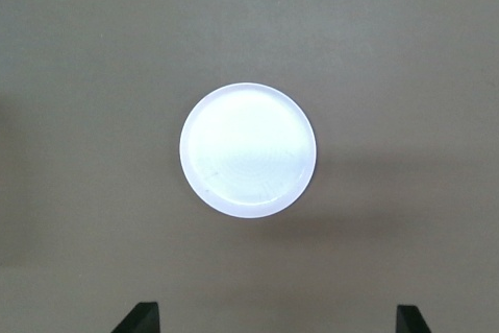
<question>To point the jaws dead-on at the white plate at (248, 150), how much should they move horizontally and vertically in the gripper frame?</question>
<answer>Left: 0.067 m, then up: 0.037 m.</answer>
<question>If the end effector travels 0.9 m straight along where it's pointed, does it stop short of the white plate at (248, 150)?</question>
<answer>No.</answer>
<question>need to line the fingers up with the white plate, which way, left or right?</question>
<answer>Left.</answer>
